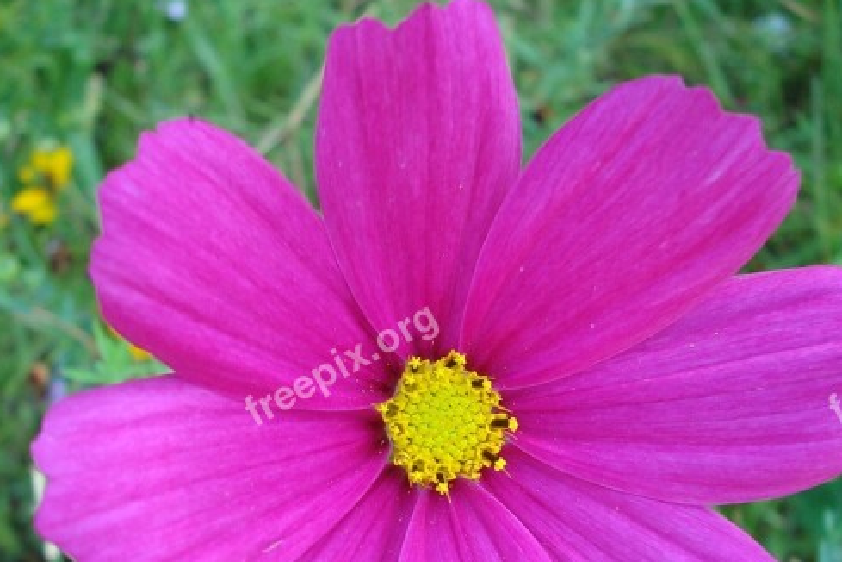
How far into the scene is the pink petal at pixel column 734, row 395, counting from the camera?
~166 millimeters
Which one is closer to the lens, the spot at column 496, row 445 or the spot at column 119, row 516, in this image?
the spot at column 119, row 516
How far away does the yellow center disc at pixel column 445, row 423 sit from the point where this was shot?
~173 millimeters
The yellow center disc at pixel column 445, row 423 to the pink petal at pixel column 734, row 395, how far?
~26 millimeters
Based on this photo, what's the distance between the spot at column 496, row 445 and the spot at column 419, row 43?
~40 millimeters
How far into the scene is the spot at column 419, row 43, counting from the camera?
~155 millimeters
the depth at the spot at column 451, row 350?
~175 millimeters
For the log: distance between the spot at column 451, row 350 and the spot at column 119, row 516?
~39 millimeters
